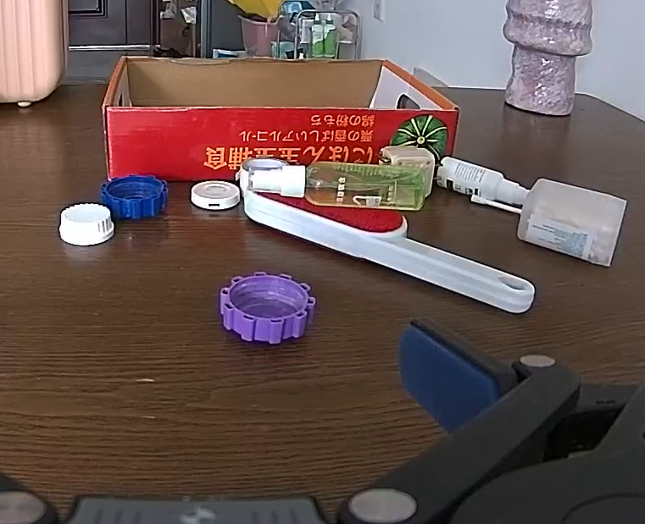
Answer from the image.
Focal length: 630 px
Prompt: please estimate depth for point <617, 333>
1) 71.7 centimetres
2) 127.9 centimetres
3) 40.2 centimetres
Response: 3

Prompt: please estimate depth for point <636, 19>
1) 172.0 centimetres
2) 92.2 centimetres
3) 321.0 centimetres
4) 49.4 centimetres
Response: 2

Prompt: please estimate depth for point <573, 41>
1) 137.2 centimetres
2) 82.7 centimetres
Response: 2

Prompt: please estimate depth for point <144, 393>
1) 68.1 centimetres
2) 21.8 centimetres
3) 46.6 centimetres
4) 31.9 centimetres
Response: 4

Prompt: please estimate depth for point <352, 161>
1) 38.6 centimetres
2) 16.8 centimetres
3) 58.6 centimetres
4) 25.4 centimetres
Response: 3

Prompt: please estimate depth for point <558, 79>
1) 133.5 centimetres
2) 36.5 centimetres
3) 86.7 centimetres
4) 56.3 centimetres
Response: 3

